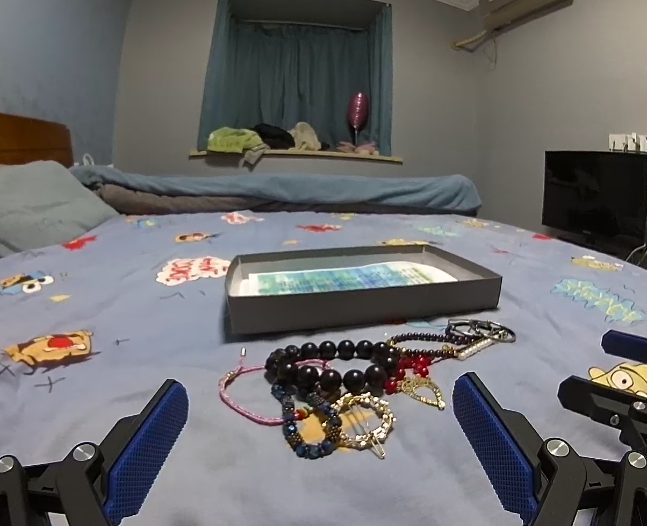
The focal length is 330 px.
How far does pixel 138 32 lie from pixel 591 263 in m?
3.10

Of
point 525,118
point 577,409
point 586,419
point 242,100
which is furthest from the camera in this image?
point 242,100

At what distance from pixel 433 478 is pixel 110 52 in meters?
2.83

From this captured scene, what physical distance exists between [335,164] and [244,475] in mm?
2479

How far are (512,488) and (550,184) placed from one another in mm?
1976

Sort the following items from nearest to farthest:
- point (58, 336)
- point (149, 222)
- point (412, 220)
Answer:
1. point (58, 336)
2. point (149, 222)
3. point (412, 220)

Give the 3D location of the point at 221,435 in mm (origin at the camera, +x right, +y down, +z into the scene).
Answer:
(-57, 94, 158)

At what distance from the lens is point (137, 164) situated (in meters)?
2.17

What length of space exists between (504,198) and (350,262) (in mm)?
2199

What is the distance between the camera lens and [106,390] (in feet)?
0.56

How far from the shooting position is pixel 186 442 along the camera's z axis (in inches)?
5.91

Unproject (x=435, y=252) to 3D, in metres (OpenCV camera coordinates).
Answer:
(0.170, -0.018, 0.483)

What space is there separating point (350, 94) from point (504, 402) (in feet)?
10.43

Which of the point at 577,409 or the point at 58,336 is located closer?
the point at 577,409

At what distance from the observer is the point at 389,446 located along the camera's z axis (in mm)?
156

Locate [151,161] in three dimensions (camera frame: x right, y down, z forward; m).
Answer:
(-1.292, -0.790, 2.193)

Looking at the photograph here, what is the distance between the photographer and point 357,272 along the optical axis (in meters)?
0.47

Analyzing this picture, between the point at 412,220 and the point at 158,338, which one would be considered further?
the point at 412,220

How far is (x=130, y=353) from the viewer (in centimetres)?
24.0

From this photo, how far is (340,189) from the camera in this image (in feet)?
4.40

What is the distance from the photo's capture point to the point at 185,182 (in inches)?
48.87

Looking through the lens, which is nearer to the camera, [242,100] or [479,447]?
[479,447]

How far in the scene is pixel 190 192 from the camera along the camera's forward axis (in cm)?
121.4
